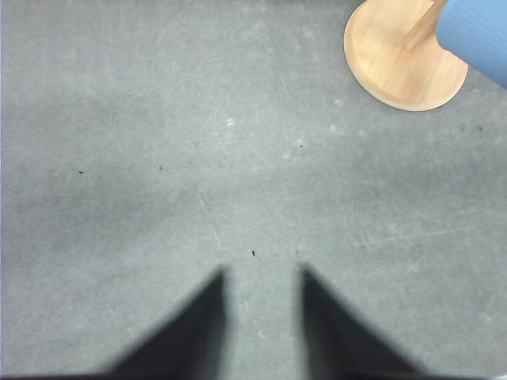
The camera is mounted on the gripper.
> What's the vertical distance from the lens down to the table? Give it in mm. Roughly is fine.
353
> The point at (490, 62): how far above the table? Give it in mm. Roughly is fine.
126
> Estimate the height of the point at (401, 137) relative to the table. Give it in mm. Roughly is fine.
0
